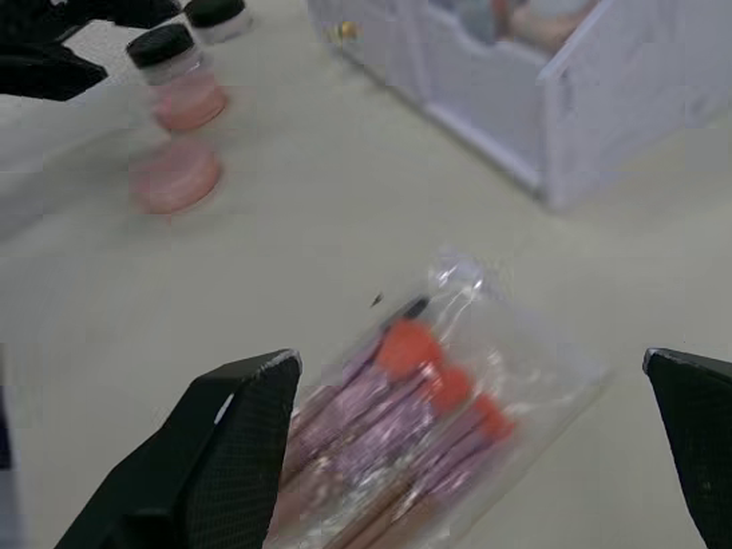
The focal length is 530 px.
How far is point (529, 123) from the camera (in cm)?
22.5
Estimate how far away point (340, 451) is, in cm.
18.8
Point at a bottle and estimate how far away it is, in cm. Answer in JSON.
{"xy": [165, 54], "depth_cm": 40.6}
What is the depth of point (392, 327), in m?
0.21
